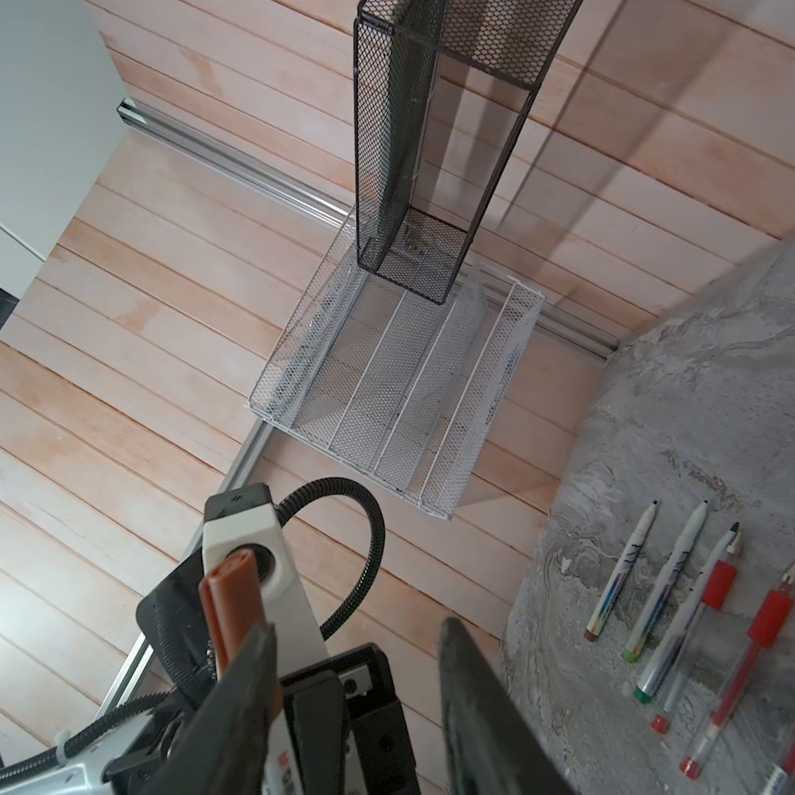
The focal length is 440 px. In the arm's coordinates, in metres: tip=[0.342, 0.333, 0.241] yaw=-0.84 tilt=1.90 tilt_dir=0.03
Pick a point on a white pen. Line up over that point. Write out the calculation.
White pen: at (634, 544)
Going straight down, the gripper lands: right of the picture
Offset right in the picture: about 0.135 m, ignoring height (the point only appears left of the landing spot because of the viewpoint)
Offset up in the picture: about 0.323 m
Picture right, in the arm's axes = (cos(yaw), sin(yaw)) = (cos(-0.84), sin(-0.84)) = (0.667, -0.745)
Picture up, in the arm's axes = (-sin(yaw), cos(yaw)) = (0.745, 0.667)
Move = offset right * picture right + offset up * picture up = 0.135 * (0.667, -0.745) + 0.323 * (0.745, 0.667) = (0.331, 0.115) m
New position = tip + move = (0.342, 0.333) + (0.331, 0.115) = (0.673, 0.448) m
Length of the move = sqrt(0.331^2 + 0.115^2) = 0.350 m
Lined up to begin with (within 0.02 m)? 0.350 >= 0.02, so no
